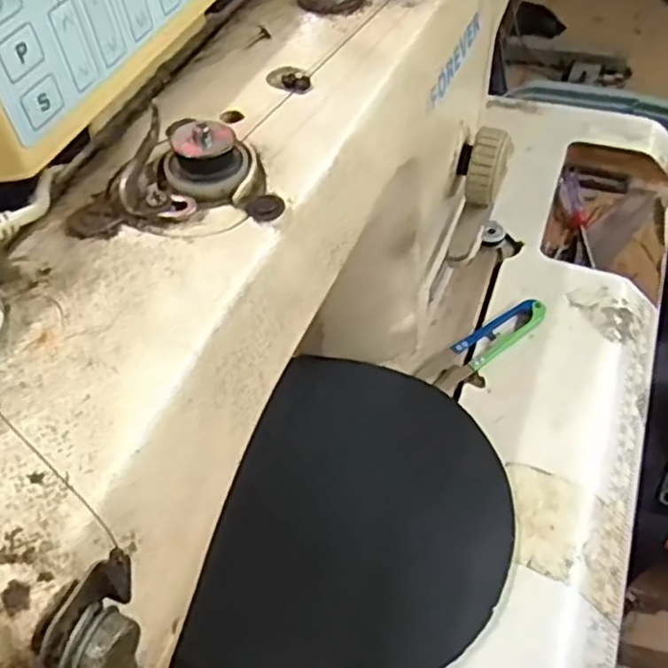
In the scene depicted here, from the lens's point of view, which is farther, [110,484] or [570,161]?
[570,161]

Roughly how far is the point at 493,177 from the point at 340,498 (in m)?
0.201

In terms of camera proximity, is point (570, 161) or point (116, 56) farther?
point (570, 161)

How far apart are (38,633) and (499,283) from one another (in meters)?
0.405

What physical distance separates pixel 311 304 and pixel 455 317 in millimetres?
261

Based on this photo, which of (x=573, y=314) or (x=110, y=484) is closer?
(x=110, y=484)

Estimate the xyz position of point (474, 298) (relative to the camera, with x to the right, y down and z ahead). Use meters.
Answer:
(0.100, -0.026, 0.484)

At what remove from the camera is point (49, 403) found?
0.554 feet

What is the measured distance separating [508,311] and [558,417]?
8.3cm

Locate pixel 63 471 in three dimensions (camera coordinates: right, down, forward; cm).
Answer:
(-6.4, 3.2, 16.0)

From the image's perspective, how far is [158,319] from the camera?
7.39 inches

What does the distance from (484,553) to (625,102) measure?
101.4cm

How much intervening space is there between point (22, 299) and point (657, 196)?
53.0 cm

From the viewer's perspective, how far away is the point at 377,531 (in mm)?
365

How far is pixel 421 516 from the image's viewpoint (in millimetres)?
371

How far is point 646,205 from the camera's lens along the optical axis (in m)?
0.564

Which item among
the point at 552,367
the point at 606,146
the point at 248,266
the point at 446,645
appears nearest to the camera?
the point at 248,266

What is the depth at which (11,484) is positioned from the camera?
156 mm

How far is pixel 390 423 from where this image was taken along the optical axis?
0.410 meters

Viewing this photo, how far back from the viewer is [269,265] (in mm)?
210

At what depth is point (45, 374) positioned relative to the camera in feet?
0.569

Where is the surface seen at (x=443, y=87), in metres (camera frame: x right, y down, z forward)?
(0.052, -0.118, 0.325)

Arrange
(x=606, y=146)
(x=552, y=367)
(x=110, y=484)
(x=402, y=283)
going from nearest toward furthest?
(x=110, y=484)
(x=402, y=283)
(x=552, y=367)
(x=606, y=146)
